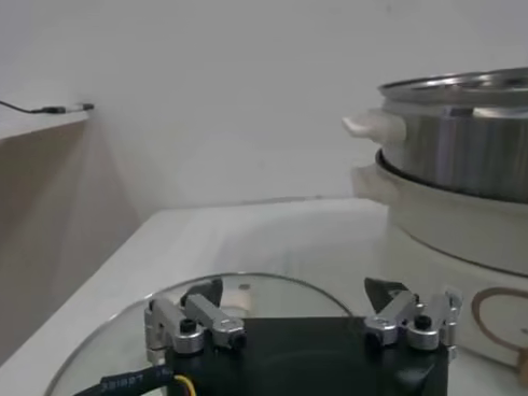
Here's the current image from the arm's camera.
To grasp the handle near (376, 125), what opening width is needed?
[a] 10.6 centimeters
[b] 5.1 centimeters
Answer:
[b]
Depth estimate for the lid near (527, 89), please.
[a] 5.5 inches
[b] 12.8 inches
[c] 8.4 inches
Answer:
[c]
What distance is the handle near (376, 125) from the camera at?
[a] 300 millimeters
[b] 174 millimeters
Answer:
[a]
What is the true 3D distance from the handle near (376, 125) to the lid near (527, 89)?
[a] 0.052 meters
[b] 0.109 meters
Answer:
[b]
